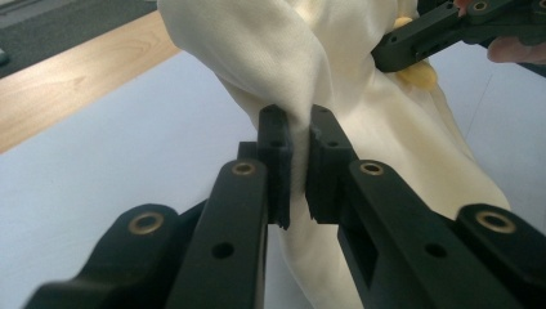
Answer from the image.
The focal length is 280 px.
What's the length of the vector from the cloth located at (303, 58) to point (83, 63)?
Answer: 11.7 inches
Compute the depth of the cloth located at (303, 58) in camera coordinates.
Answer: About 4.0 inches from the camera.
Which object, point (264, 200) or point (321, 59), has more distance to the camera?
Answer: Looks like point (321, 59).
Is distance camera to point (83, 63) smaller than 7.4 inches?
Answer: nope
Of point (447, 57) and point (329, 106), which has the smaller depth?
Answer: Point (329, 106).
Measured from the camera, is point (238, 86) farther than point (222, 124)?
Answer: nope
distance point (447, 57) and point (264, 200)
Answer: About 16.7 inches.
